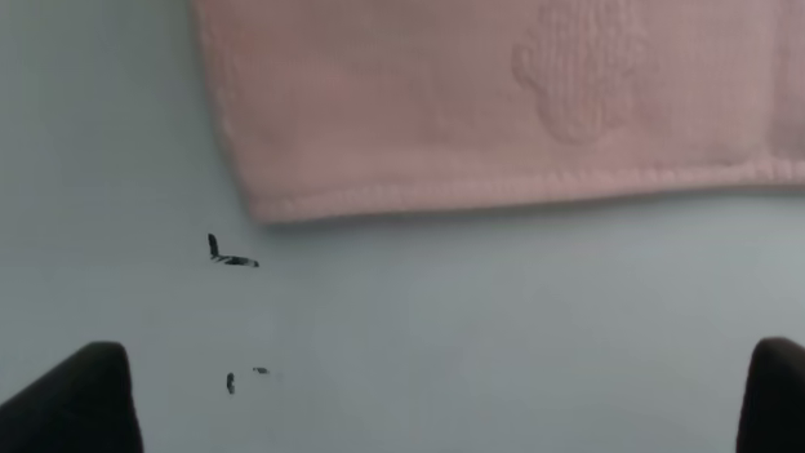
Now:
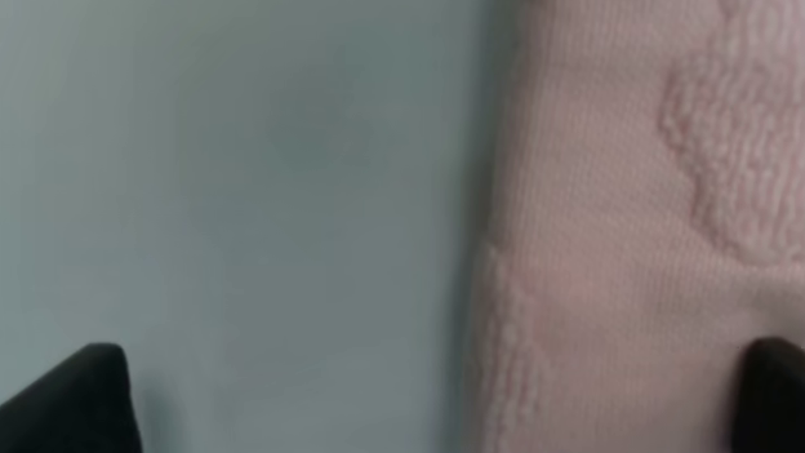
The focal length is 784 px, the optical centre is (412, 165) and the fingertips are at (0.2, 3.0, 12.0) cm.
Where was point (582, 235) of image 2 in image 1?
out of view
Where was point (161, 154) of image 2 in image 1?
out of view
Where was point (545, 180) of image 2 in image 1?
out of view
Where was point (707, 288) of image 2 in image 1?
out of view
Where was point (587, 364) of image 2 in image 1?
[265, 53]
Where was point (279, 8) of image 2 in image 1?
out of view
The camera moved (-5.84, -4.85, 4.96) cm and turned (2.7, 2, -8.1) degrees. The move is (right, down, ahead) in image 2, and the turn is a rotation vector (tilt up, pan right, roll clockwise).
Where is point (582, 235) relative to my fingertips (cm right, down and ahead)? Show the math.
Match in image 1: out of view, so can't triangulate
Depth by eye ≈ 11.1 cm
Right of the camera = (x − centre x) × depth / focal length = (582 − 412) × 11.1 / 784 = 2.4 cm
Down from the camera = (y − centre y) × depth / focal length = (235 − 165) × 11.1 / 784 = 1.0 cm
Offset = (right, down, depth) − fingertips = (2.4, 1.0, 11.1) − (0.2, 3.0, 12.0) = (2.2, -2.0, -0.9) cm
Between the fingers? no
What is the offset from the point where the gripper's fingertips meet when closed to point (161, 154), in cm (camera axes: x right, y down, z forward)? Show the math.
Match in image 1: out of view, so can't triangulate
Depth by eye ≈ 12.5 cm
Right of the camera = (x − centre x) × depth / focal length = (161 − 412) × 12.5 / 784 = -4.0 cm
Down from the camera = (y − centre y) × depth / focal length = (154 − 165) × 12.5 / 784 = -0.2 cm
Offset = (right, down, depth) − fingertips = (-4.0, -0.2, 12.5) − (0.2, 3.0, 12.0) = (-4.2, -3.2, 0.5) cm
Between the fingers? no
